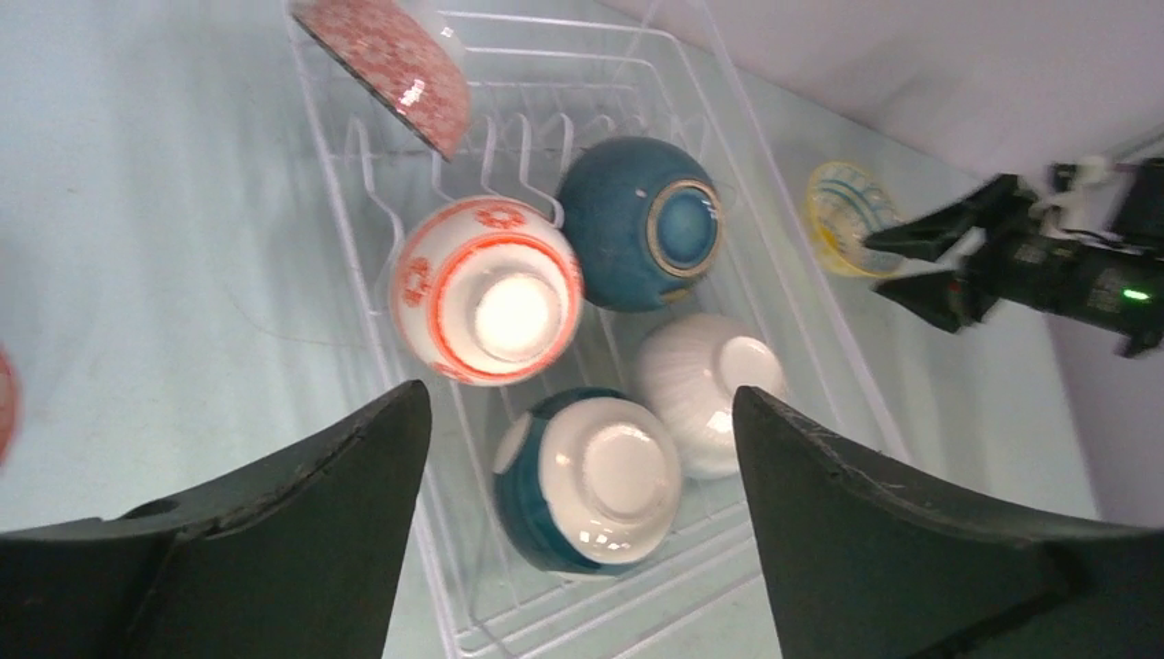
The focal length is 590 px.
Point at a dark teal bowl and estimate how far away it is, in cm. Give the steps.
Position in the image: (636, 192)
Opposite edges: (613, 139), (671, 301)
Apparent size = sqrt((671 - 613)^2 + (301 - 139)^2) = 172 px
Real size: about 11.2 cm
Distance = focal length * real size / apparent size = 590 * 11.2 / 172 = 38.4 cm
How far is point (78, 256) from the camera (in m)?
0.322
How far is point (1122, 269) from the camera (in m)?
0.409
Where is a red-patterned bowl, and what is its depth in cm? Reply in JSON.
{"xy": [365, 30], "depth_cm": 30.0}
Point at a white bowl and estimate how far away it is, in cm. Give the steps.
Position in the image: (486, 275)
Opposite edges: (420, 226), (554, 360)
Apparent size = sqrt((554 - 420)^2 + (360 - 226)^2) = 190 px
Real size: about 10.4 cm
Distance = focal length * real size / apparent size = 590 * 10.4 / 190 = 32.3 cm
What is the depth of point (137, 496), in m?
0.299
